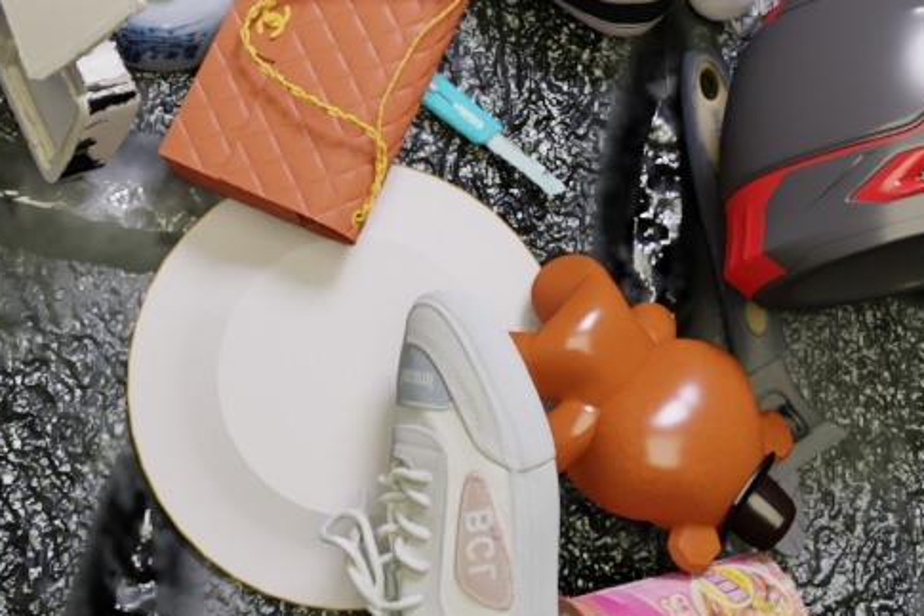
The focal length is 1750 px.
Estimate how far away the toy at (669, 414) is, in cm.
86.9
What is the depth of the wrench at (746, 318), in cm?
93.3
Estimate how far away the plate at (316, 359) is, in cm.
89.0
